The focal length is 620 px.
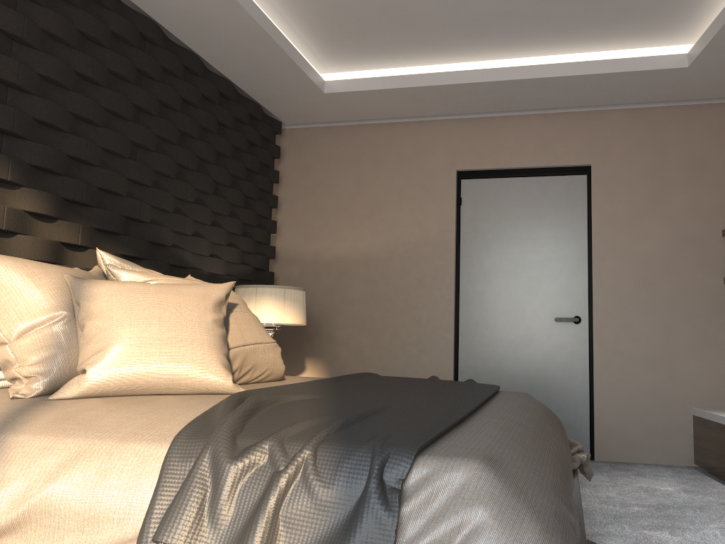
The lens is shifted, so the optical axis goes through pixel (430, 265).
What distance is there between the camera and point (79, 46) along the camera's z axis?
2903 mm

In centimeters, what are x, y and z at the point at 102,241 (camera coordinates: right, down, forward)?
(-161, -12, 305)

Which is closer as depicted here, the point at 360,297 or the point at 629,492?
the point at 629,492

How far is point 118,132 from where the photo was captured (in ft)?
10.4

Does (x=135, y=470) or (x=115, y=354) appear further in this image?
(x=115, y=354)

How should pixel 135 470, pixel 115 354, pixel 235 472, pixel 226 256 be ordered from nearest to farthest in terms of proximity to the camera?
1. pixel 235 472
2. pixel 135 470
3. pixel 115 354
4. pixel 226 256

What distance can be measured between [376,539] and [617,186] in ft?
12.4

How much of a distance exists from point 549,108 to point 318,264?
2.14 meters

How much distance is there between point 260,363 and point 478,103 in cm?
282

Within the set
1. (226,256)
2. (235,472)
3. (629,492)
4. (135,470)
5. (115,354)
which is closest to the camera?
(235,472)

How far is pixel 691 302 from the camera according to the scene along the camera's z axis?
427 cm

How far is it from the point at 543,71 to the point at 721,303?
197 centimetres

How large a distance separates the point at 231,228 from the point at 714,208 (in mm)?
3315

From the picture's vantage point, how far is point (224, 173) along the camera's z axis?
4.10 meters

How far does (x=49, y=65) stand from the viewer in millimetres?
2701

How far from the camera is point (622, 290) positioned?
438cm

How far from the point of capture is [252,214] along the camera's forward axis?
4465 mm

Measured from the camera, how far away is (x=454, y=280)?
4.65m

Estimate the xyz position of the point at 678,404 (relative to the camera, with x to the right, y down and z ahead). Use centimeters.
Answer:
(167, 93, 421)

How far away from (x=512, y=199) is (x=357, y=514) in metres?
3.71

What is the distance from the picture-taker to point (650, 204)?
4409 millimetres

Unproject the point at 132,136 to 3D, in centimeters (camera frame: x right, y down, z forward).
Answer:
(-155, -67, 324)

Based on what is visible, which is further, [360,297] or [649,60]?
[360,297]
